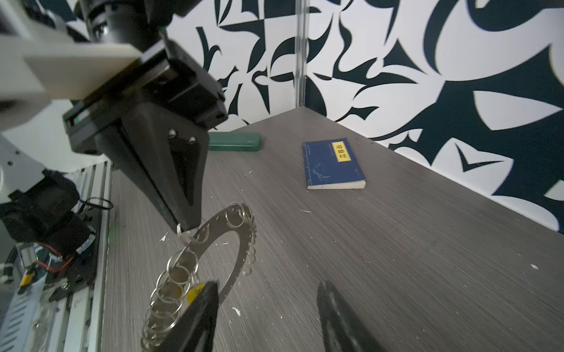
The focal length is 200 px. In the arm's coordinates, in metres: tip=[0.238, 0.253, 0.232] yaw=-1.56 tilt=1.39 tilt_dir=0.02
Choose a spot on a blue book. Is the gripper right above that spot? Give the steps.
Blue book: at (333, 171)
Where the gripper would land: below the image
Offset right in the image ≈ 0.148 m
Offset up in the image ≈ 0.342 m
Image right, in the arm's axes = (cos(yaw), sin(yaw)) = (cos(-1.56), sin(-1.56)) = (0.011, -1.000)
Image up, in the arm's axes = (-sin(yaw), cos(yaw)) = (1.000, 0.011)
Move = offset right * image right + offset up * image up = 0.148 * (0.011, -1.000) + 0.342 * (1.000, 0.011) = (0.344, -0.144) m
New position = tip + move = (0.238, 0.253) + (0.344, -0.144) = (0.582, 0.109) m
Length of the move = sqrt(0.344^2 + (-0.144)^2) = 0.373 m
Lined up (within 0.02 m)? 0.373 >= 0.02, so no
